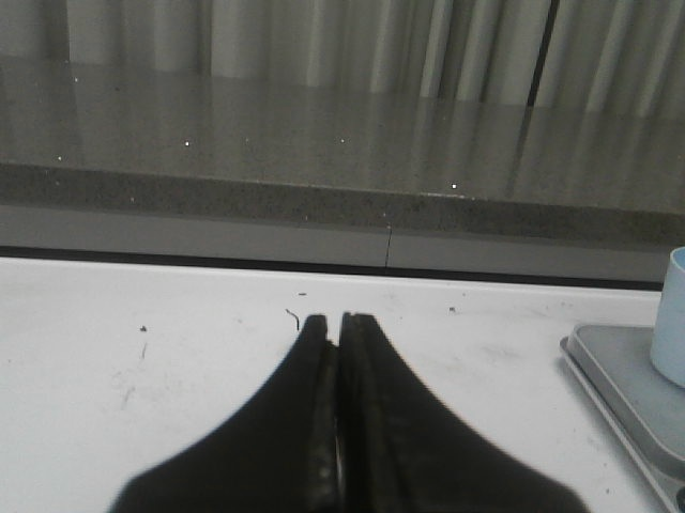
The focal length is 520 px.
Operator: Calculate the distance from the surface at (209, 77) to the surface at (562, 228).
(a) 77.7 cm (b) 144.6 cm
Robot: a
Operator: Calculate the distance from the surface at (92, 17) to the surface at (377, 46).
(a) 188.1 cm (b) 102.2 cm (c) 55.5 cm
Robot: c
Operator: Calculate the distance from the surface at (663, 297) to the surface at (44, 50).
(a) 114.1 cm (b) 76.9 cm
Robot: a
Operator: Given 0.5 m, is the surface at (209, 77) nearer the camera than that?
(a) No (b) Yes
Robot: a
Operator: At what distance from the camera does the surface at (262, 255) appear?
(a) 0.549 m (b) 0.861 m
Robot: a
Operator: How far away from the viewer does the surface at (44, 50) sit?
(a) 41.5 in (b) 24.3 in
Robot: a
